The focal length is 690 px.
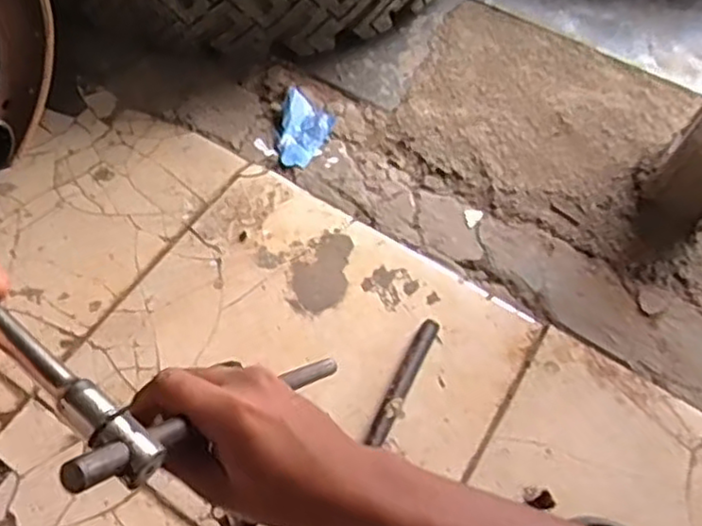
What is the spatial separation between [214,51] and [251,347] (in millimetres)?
433

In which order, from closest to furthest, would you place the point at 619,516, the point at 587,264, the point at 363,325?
the point at 619,516, the point at 363,325, the point at 587,264

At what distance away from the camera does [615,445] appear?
750mm

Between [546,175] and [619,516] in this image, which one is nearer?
[619,516]

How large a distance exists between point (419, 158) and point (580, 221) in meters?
0.206

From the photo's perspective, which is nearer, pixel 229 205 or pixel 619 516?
pixel 619 516

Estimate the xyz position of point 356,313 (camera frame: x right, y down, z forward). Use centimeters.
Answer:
(0.1, 5.5, 78.7)

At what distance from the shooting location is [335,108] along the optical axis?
0.946 meters

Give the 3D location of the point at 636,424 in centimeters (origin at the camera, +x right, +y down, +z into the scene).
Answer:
(27.8, 16.0, 76.5)

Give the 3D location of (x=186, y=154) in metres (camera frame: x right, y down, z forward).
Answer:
(-0.216, -0.142, 0.870)

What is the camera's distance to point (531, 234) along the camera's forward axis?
88.3cm

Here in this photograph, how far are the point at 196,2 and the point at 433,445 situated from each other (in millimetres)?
597

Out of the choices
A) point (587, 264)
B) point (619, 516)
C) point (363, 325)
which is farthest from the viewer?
point (587, 264)

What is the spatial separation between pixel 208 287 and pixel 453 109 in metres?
0.432

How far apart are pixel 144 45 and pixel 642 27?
733 mm

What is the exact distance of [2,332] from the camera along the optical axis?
1.038ft

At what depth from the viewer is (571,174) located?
935mm

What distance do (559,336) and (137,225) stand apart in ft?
1.615

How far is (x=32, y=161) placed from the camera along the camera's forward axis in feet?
2.713

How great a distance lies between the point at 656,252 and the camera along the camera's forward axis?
2.926ft

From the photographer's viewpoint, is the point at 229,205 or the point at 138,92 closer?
the point at 229,205

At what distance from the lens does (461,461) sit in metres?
0.712

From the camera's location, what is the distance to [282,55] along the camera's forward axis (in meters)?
0.973
